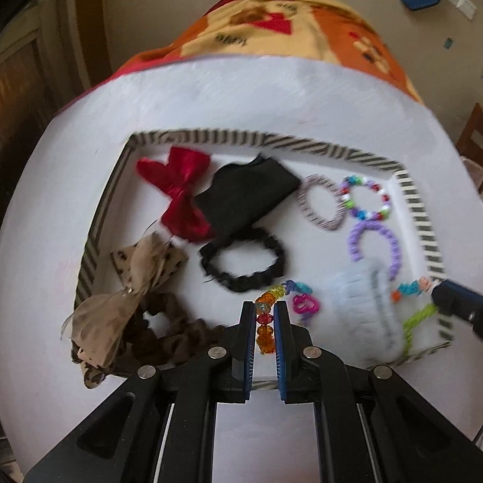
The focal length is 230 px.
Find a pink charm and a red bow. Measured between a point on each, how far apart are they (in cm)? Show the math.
Pink charm: at (303, 302), depth ~ 18.3 cm
Red bow: at (175, 178), depth ~ 19.1 cm
Offset across the image ~ 15.7 cm
Depth offset = 19.1 - 18.3 = 0.8 cm
Total distance = sqrt(offset across the image**2 + depth offset**2) = sqrt(15.7**2 + 0.8**2) = 15.7 cm
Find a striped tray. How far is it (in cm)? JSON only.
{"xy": [117, 225], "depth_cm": 18.0}
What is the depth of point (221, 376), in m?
0.07
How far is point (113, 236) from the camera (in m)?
0.17
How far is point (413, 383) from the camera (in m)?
0.17
